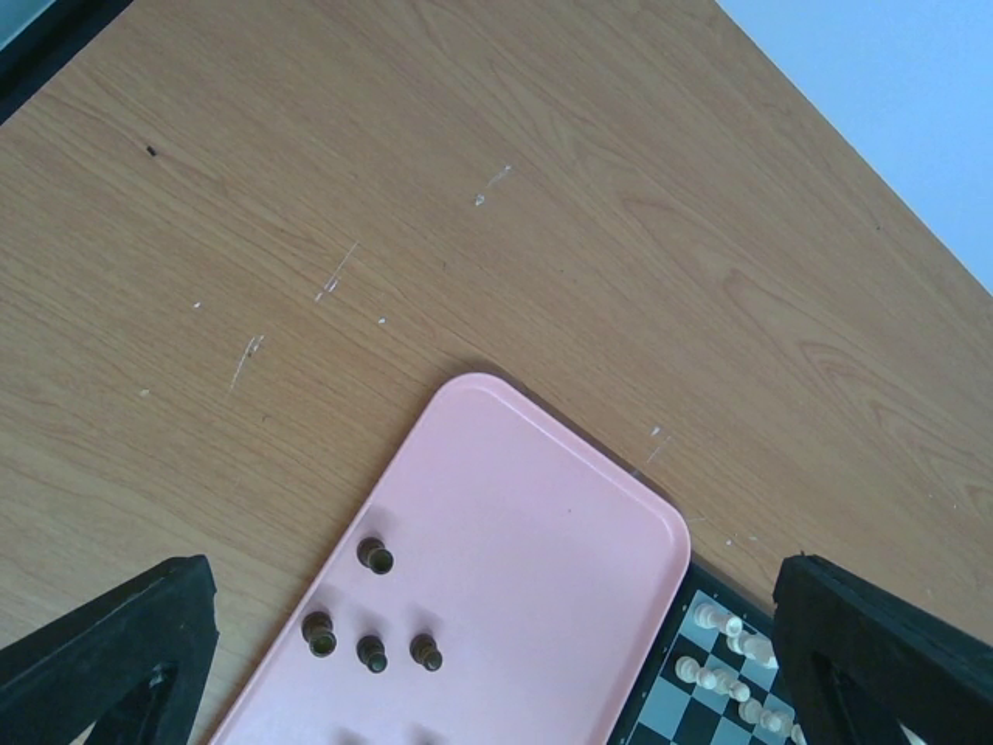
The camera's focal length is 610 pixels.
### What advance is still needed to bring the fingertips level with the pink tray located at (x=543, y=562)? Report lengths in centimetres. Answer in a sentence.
That'd be 23.7 centimetres.

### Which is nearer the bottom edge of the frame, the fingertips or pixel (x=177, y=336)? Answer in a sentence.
The fingertips are closer to the bottom edge than pixel (x=177, y=336).

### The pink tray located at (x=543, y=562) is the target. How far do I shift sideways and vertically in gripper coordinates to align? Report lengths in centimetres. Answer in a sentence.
Move 3.3 centimetres right and 20.6 centimetres down.

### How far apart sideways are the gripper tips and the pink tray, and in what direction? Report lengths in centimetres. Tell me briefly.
Just about 3.3 centimetres right.

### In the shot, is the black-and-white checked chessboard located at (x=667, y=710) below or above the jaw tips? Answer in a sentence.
The black-and-white checked chessboard located at (x=667, y=710) appears below the jaw tips in the shot.

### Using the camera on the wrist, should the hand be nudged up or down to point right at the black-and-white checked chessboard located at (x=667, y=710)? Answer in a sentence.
The gripper should go down.

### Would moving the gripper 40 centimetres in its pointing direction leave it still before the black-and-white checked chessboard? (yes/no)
no

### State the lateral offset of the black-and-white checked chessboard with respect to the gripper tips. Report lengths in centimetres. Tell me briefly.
Probably 11.8 centimetres right.

